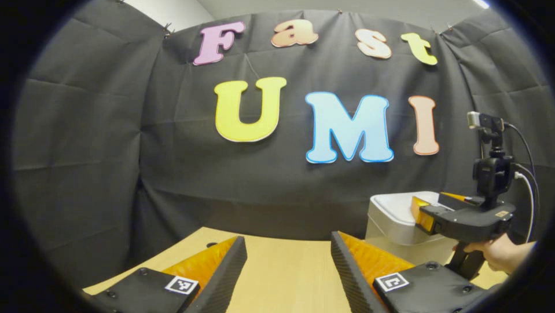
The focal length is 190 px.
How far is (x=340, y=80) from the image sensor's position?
2.470 feet

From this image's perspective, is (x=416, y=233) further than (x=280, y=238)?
No

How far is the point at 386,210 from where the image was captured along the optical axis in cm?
33.4

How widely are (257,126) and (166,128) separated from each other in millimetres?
510

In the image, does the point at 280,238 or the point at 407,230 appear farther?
the point at 280,238

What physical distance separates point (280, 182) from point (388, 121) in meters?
0.575

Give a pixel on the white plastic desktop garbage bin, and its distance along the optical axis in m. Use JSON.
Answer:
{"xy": [396, 224], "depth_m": 0.269}

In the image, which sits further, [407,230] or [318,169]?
[318,169]

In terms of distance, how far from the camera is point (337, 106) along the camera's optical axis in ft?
2.447

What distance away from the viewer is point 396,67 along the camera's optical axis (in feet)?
2.384

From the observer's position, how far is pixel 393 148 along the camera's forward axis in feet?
2.321

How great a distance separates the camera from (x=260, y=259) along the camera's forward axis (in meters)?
0.586

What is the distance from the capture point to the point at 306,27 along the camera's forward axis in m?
0.782

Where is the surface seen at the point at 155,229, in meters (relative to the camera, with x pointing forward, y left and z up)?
(0.854, 0.737, -0.490)

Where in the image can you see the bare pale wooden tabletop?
[286,301]

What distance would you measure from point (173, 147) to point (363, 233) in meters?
1.030

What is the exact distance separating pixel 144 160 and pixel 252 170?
65.7 cm

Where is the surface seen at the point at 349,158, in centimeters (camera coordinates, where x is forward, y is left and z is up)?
(74.0, -30.5, -1.0)

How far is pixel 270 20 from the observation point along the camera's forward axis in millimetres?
804
